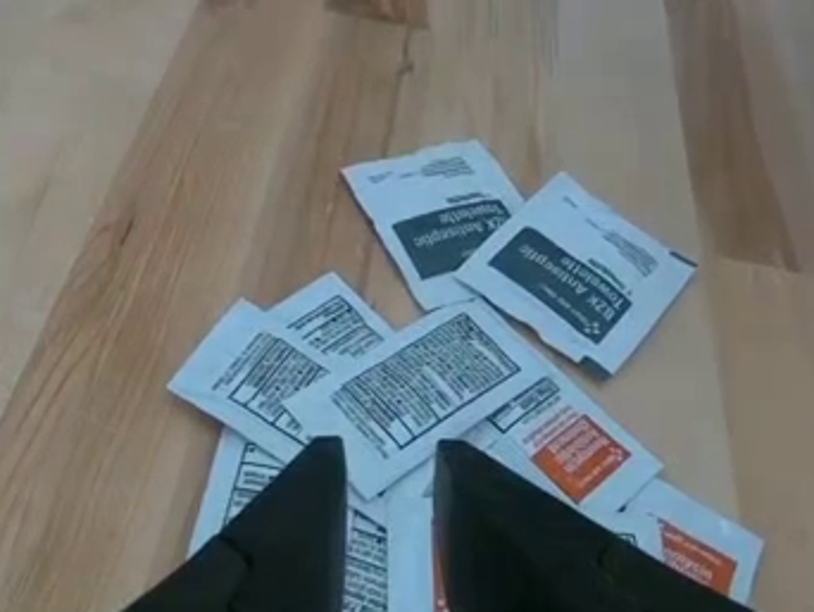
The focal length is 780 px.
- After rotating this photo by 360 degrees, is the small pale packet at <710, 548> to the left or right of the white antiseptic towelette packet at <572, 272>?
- right
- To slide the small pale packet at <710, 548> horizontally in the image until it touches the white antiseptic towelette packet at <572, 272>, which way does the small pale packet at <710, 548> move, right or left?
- left
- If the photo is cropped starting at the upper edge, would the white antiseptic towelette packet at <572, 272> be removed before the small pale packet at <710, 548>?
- yes
